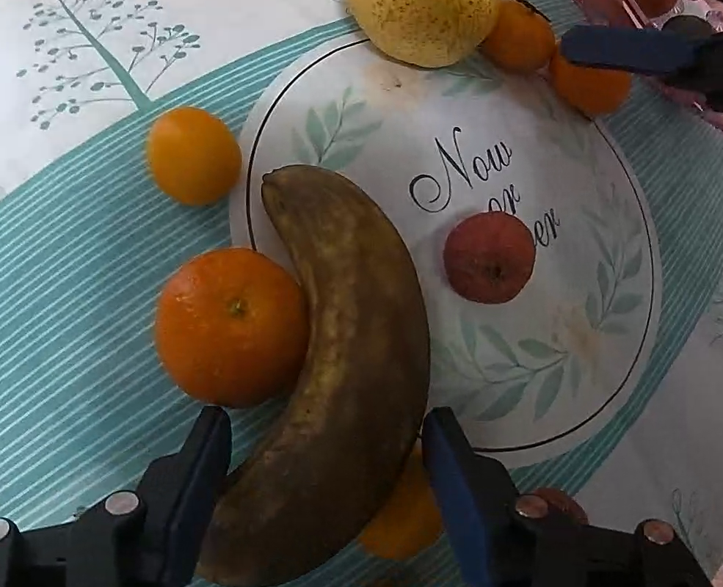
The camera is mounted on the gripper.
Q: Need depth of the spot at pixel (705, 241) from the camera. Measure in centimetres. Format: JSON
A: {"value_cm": 21.2}
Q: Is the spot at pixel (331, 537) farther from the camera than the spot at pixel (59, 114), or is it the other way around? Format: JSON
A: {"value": "spot at pixel (59, 114)"}
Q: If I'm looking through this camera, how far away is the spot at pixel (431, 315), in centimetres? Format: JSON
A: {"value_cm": 16.1}
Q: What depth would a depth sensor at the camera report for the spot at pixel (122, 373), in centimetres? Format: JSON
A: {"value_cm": 13.3}
